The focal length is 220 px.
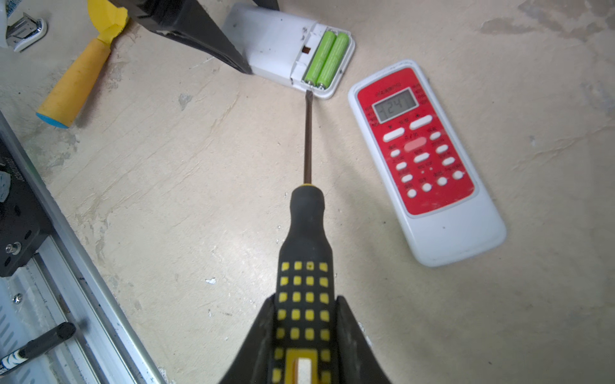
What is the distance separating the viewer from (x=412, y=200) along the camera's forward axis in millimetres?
142

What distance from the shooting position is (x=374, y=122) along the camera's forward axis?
15.6 centimetres

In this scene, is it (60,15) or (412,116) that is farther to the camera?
(60,15)

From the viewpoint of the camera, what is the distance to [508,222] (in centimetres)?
14.2

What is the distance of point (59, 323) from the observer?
0.216 meters

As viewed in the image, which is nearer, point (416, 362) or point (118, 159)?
point (416, 362)

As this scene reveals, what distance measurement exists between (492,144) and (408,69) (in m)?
0.076

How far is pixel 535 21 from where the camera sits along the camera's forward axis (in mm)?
157

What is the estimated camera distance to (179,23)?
136 mm

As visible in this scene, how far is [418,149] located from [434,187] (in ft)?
0.085

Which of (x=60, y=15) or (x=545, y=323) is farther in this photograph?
(x=60, y=15)

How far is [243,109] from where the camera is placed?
20.3cm

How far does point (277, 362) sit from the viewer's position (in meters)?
0.063

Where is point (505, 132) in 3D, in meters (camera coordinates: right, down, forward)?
(0.140, -0.037, 0.150)

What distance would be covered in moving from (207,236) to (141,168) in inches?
4.11

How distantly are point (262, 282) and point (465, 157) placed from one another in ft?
0.545

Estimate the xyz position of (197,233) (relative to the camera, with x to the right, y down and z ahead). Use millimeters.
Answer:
(-96, 37, 194)
